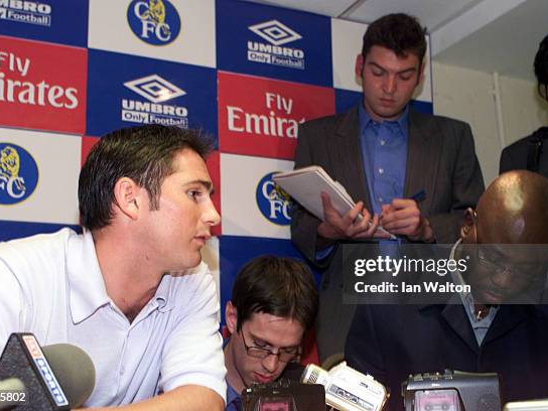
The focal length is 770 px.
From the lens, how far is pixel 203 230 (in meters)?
1.89

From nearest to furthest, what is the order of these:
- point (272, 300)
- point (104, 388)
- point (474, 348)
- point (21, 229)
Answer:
point (104, 388)
point (474, 348)
point (272, 300)
point (21, 229)

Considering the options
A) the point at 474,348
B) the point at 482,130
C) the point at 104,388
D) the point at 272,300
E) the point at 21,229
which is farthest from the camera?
the point at 482,130

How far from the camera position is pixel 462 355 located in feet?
7.07

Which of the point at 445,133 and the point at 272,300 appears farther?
the point at 445,133

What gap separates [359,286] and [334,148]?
970mm

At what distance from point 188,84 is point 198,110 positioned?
0.13 metres

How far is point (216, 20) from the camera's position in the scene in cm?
365

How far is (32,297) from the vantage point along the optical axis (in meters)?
1.67

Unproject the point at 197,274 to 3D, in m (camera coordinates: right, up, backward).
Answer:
(-0.20, -0.18, -2.03)

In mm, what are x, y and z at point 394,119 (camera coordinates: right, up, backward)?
(525, 376, -3341)

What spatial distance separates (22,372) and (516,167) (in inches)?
101

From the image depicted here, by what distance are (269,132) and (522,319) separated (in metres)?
1.79

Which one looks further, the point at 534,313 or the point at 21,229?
the point at 21,229

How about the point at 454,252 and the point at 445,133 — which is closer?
the point at 454,252

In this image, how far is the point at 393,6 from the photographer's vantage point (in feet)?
12.9

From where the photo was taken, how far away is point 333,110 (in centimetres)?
383

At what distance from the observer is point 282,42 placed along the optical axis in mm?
3783

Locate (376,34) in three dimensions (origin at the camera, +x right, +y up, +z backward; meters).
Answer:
(0.44, 0.73, -3.30)

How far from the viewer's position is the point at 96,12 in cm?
338

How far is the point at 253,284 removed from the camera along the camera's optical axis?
8.64 feet

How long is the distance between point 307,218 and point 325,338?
1.63 feet

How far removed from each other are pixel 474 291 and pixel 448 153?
1.31 meters
